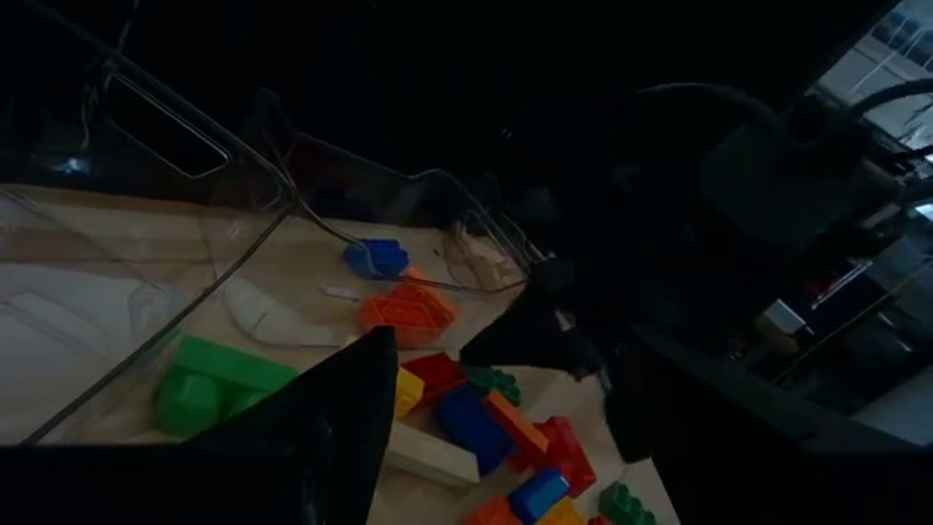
Looking at the wrist camera feed, what's the up/down separation between the orange block at [526, 435] and the gripper's pointing line in cm? The orange block at [526, 435] is 19.7 cm down.
Are my fingertips within 44 cm of the blue block at [468, 423]? True or false? True
Forward gap along the gripper's axis between gripper tips and the orange block at [526, 435] in cm? The orange block at [526, 435] is 20.9 cm ahead.
For alignment with the orange block at [526, 435], would you move the gripper left or right? Right, as far as I can tell.
After a 18 cm push forward along its pointing axis, is the end effector still shy of the green block at [487, 378]? True or false? True
wrist camera: gripper needs up or down to point at the green block at [487, 378]? I'd say down.
